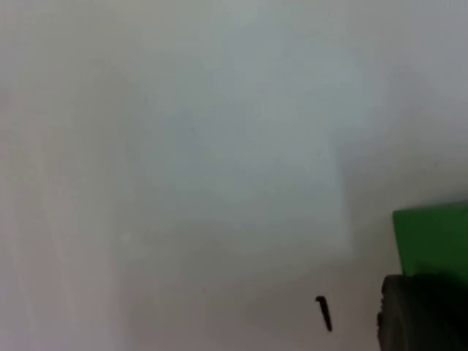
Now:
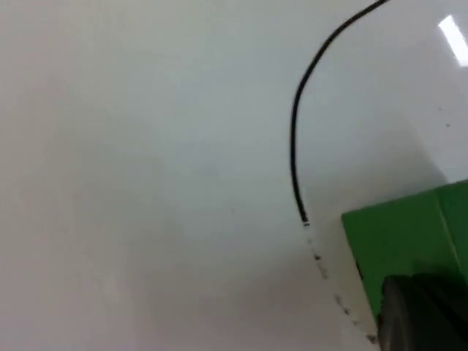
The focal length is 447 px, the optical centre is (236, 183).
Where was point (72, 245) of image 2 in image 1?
[398, 185]
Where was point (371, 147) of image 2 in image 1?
out of view
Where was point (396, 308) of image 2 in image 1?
on the gripper
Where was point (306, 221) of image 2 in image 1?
out of view
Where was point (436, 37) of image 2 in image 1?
out of view
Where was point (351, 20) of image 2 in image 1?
out of view
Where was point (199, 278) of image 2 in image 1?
out of view
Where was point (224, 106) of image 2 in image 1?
out of view
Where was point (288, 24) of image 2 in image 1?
out of view
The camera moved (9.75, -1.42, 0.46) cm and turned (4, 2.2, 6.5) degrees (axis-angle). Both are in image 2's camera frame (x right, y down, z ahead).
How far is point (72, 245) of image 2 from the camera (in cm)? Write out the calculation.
Same point in image 1: (398, 185)
Lens distortion: small
Corrected for the turn = (398, 185) rotated by (-4, -2.2, -6.5) degrees = (380, 199)
Shift in x = 380 - 72 = 308 px
Pixels from centre = 380 - 236 = 144 px
Depth = (focal length × move right - pixels from centre × move ahead) / shift = (447 × 9.75 - 144 × 0.46) / 308 = (4358.25 - 66.24) / 308 = 4292.01 / 308 = 13.9 cm
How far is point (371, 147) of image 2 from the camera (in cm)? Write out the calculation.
Same point in image 1: out of view, so can't triangulate
Depth by eye ≈ 17.4 cm
